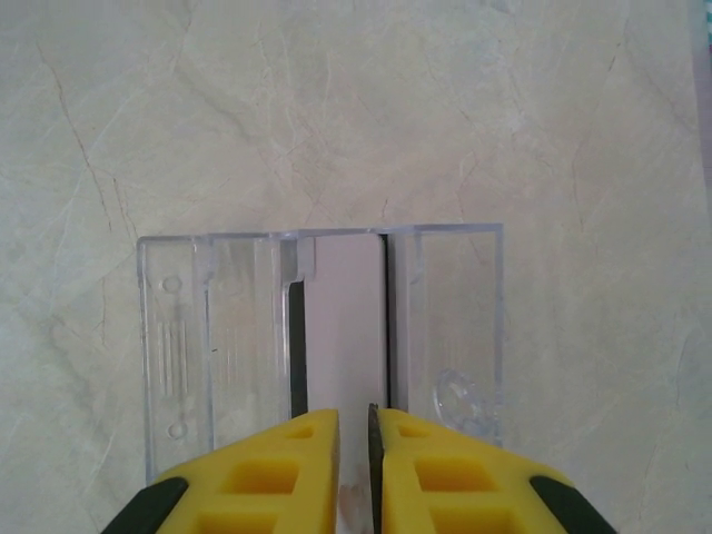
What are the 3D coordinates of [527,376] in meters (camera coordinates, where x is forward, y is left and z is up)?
(0.227, -0.092, -0.056)

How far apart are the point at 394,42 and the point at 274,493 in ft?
0.64

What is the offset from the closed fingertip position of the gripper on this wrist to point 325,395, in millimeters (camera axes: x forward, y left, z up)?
(22, 8, 2)

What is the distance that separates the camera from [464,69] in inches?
8.27

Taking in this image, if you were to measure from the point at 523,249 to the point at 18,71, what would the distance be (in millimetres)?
231

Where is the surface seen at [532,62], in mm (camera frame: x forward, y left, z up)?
(220, -92, 104)

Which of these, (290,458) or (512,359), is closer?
(290,458)

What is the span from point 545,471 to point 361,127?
0.17 meters

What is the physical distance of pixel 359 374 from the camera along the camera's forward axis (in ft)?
0.36

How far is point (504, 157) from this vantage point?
218mm

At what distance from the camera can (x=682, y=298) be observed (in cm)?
25.2

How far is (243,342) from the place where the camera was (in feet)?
0.62

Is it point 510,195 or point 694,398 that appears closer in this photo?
point 510,195

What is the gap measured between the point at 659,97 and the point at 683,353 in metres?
0.15

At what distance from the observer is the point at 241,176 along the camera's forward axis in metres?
0.19

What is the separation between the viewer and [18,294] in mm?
166

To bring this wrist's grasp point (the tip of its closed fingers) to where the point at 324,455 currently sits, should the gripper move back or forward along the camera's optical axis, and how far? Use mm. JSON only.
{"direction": "back", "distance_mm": 23}

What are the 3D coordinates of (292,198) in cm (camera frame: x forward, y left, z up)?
(19.1, 2.6, 3.1)

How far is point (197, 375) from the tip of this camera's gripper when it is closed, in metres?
0.11

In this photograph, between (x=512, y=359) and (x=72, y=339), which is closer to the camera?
(x=72, y=339)

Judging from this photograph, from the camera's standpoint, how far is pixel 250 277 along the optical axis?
188mm

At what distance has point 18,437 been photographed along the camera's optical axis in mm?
168

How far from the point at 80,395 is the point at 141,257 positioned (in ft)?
0.20

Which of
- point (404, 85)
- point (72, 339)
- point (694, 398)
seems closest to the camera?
point (72, 339)

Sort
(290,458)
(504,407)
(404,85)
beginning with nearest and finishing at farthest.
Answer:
1. (290,458)
2. (404,85)
3. (504,407)

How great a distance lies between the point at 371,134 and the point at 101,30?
0.378 ft

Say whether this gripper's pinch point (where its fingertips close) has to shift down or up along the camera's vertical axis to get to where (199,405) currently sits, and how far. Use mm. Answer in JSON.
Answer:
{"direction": "down", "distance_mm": 23}
